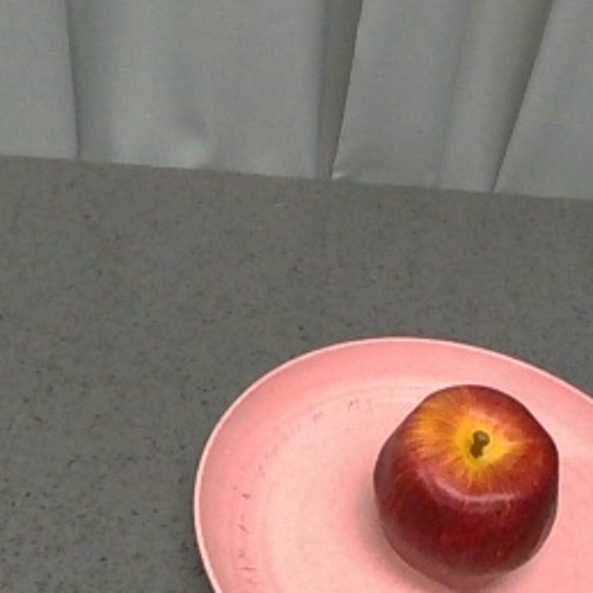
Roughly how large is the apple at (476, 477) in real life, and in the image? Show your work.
True size ≈ 8.2 cm
Edge pixels: (403, 559), (532, 416)
Size in pixels = √((532 - 403)² + (559 - 416)²) = 193 px
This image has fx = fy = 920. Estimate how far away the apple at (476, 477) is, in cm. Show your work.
Distance from the camera = focal length × true size / size in pixels = 920 × 8.2 / 193 = 39.1 cm
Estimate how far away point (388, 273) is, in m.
0.617
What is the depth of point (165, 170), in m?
0.720
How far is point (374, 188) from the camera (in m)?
0.711
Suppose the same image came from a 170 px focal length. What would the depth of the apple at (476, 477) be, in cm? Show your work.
Distance from the camera = focal length × true size / size in pixels = 170 × 8.2 / 193 = 7.2 cm
